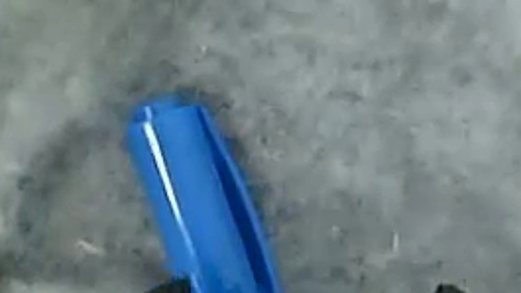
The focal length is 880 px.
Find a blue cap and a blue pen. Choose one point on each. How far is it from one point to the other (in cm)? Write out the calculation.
Blue cap: at (217, 242), depth: about 13.2 cm
Blue pen: at (189, 177), depth: about 13.1 cm
Offset across the image: about 1.1 cm
Depth offset = 13.2 - 13.1 = 0.1 cm
Distance = sqrt(offset across the image^2 + depth offset^2) = sqrt(1.1^2 + 0.1^2) = 1.1 cm
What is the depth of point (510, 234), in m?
0.141
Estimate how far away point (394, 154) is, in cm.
13.9
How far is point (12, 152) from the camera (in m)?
0.139
